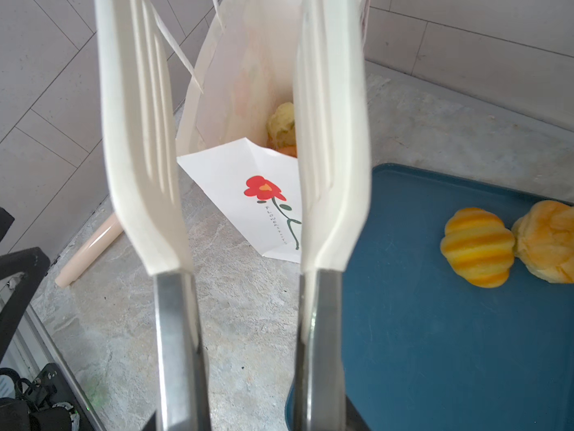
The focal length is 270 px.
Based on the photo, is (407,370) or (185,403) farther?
(407,370)

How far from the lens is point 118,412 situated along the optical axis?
0.378 metres

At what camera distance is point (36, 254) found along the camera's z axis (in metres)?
0.171

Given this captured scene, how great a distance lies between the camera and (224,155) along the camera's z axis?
0.195m

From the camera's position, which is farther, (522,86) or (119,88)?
(522,86)

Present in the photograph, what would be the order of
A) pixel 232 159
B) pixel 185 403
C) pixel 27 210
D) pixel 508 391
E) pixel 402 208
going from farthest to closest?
pixel 27 210
pixel 402 208
pixel 508 391
pixel 232 159
pixel 185 403

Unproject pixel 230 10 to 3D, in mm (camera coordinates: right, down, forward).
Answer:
(-54, -174, 255)

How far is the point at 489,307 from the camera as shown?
14.21 inches

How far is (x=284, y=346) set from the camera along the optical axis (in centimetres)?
38.1

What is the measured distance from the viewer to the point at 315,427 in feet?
0.200

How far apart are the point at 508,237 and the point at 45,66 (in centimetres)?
69.8

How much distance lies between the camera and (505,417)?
0.322 meters

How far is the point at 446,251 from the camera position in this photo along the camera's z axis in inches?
14.50

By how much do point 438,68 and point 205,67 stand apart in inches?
16.09

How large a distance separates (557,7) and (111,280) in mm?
702

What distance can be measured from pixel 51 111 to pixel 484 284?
70.1 centimetres

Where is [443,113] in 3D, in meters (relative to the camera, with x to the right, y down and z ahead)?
(0.233, -0.143, 0.468)

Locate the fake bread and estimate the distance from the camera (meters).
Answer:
[477,246], 0.344 meters
